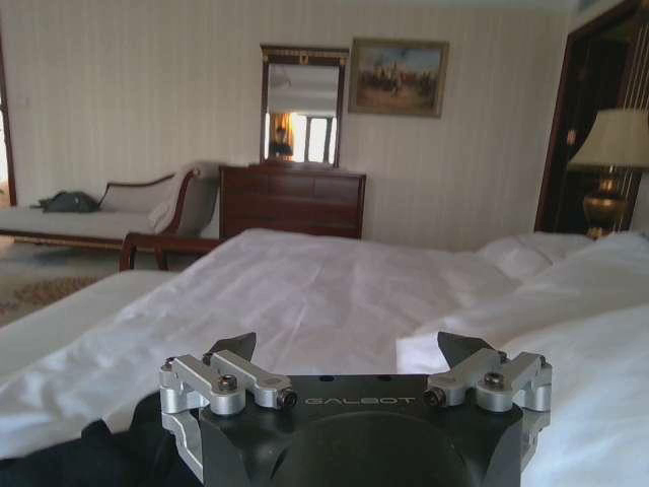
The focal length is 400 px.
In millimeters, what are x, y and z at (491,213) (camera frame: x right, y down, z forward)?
(1437, -306, 3469)

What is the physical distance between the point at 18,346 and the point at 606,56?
147.70 inches

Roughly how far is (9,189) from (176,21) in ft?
7.29

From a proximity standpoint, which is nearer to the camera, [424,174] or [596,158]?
[596,158]

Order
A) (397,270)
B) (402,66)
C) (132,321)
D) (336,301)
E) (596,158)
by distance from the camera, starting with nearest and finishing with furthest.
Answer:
(132,321) < (336,301) < (397,270) < (596,158) < (402,66)

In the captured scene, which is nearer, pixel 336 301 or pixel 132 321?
pixel 132 321

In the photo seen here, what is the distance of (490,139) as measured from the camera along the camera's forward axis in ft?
11.02

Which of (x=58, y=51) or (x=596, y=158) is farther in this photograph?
(x=58, y=51)

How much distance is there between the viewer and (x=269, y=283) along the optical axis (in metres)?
1.02

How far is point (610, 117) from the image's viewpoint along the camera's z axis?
2.10 m

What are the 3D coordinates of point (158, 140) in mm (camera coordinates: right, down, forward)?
(-1488, -961, 3530)

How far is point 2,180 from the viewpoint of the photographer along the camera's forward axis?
4040mm

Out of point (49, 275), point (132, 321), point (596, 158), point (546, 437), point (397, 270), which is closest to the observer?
point (546, 437)

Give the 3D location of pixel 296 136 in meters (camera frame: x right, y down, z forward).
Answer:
(-0.255, -0.965, 3.434)

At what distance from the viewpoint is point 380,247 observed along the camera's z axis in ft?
5.19

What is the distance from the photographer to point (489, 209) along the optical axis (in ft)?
11.37

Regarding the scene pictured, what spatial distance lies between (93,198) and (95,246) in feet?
2.85

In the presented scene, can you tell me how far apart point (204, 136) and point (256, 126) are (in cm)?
47.2

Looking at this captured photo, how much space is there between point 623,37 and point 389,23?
1.65 metres

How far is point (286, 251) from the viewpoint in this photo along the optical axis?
4.564ft

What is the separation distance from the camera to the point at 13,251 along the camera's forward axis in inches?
133.29

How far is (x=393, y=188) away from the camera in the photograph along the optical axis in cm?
349.1

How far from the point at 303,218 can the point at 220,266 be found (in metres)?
1.97
